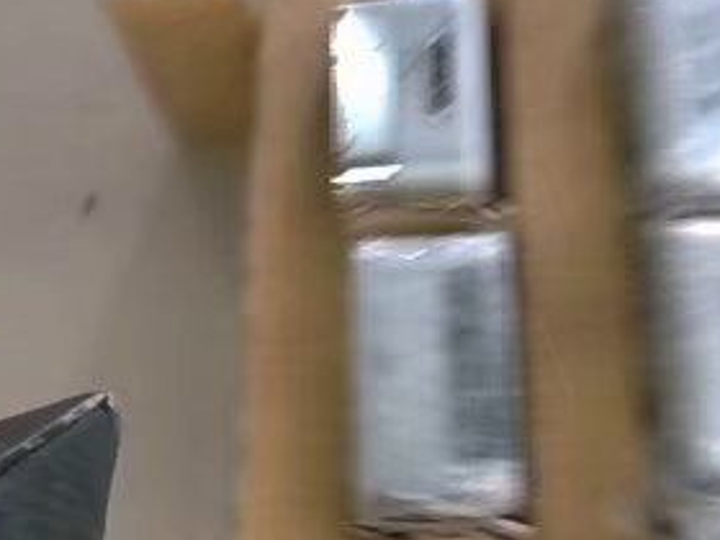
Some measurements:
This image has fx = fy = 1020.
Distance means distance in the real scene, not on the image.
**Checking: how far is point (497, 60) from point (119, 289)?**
around 0.086 metres

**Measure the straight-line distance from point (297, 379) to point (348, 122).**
around 0.041 metres

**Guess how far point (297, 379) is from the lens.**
around 0.153 metres

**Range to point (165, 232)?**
around 0.207 metres

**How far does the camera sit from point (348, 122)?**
around 0.161 metres

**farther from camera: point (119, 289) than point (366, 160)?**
yes

